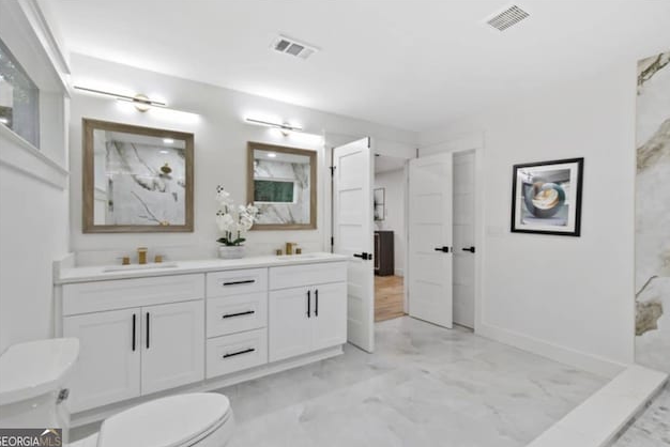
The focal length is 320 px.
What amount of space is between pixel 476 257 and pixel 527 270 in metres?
0.58

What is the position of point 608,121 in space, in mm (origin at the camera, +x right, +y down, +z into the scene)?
(2344, -875, 2701)

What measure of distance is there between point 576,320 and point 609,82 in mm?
2105

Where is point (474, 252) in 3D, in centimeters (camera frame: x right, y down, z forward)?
(169, 36, 381)

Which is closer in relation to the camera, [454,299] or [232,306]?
[232,306]

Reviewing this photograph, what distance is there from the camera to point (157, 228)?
8.84 ft

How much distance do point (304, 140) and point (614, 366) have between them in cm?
355

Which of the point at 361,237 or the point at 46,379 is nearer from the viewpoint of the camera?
the point at 46,379

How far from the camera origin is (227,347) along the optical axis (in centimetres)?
248

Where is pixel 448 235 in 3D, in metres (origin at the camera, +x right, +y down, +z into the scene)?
(1.40, 0.15, 3.88)

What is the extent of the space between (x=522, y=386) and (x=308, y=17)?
314 centimetres

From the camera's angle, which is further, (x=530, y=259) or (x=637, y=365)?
(x=530, y=259)

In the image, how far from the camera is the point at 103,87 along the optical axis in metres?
2.51

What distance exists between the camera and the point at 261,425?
2031 millimetres

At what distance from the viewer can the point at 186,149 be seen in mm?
2834

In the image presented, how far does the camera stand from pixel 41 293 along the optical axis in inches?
65.6

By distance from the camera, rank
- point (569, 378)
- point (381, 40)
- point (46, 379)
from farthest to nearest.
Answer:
1. point (569, 378)
2. point (381, 40)
3. point (46, 379)

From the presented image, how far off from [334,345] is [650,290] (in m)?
2.65

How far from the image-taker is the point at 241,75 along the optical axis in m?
2.78

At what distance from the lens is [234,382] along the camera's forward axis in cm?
257

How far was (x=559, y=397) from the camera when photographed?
2365mm

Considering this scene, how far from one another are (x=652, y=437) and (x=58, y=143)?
13.8ft

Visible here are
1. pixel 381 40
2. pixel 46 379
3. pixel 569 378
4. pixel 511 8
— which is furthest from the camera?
pixel 569 378
